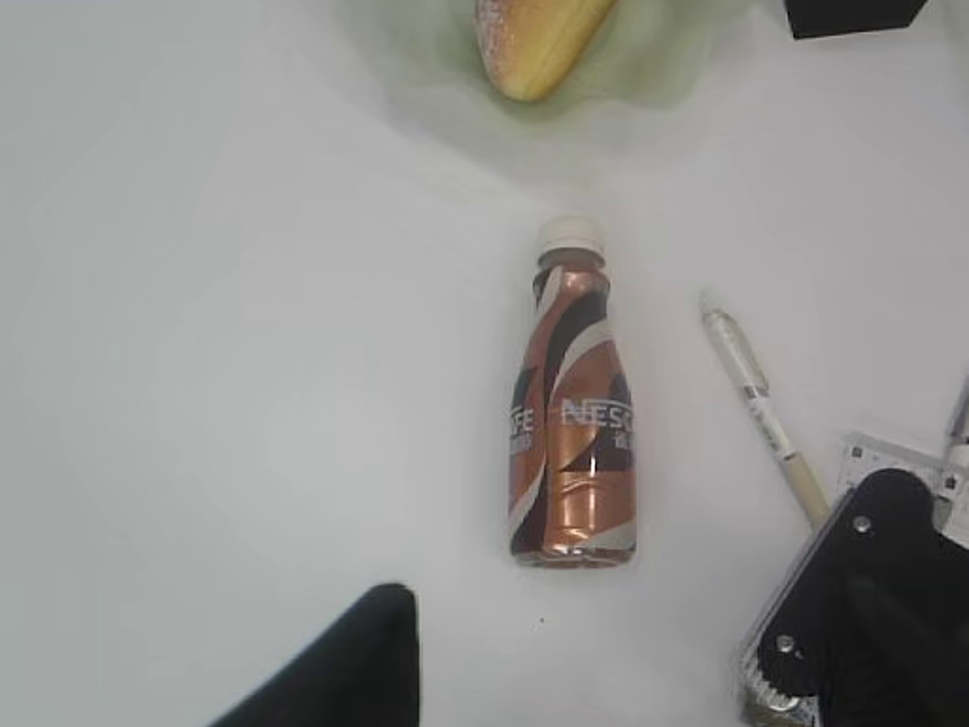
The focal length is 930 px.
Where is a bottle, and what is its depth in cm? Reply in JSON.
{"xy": [573, 514], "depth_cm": 39.3}
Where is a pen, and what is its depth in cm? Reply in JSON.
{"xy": [745, 372], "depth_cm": 46.9}
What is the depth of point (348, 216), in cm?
46.7
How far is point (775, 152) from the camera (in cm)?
50.8
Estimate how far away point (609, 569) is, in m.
0.449
